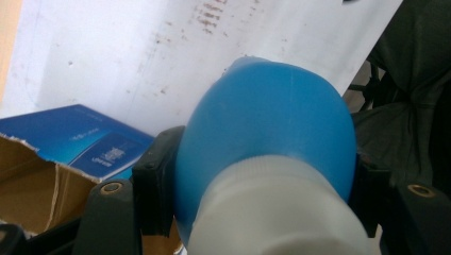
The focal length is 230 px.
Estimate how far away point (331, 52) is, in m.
0.345
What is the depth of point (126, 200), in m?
0.066
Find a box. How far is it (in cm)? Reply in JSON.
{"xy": [69, 148], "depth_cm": 26.6}
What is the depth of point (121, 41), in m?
0.358
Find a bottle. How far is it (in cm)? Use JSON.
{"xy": [251, 138], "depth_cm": 7.3}
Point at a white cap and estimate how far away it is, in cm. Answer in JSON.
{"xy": [274, 210], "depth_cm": 5.0}
